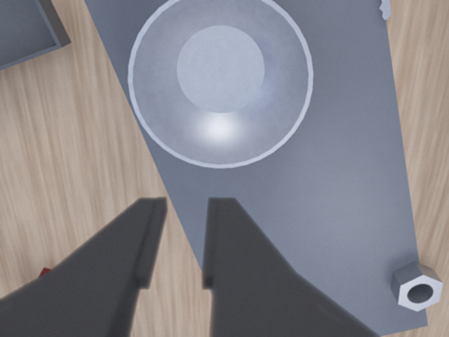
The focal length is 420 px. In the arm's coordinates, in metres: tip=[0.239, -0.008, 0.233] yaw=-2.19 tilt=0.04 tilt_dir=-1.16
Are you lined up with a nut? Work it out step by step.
Nut: pixel (419, 292)
Spot straight below the gripper: (210, 39)
Error right in the picture ≈ 0.197 m
Error up in the picture ≈ -0.239 m
Picture right, in the arm's axes = (cos(yaw), sin(yaw)) = (cos(-2.19), sin(-2.19)) = (-0.580, -0.814)
Picture up, in the arm's axes = (-sin(yaw), cos(yaw)) = (0.814, -0.580)
Move = error right × picture right + error up × picture up = 0.197 × (-0.580, -0.814) + (-0.239) × (0.814, -0.580) = (-0.309, -0.022) m
Target = tip + move = (0.239, -0.008) + (-0.309, -0.022) = (-0.070, -0.030) m
Length of the move = √((-0.309)² + (-0.022)²) = 0.310 m
Lined up (within 0.02 m)? 0.310 ≥ 0.02, so no
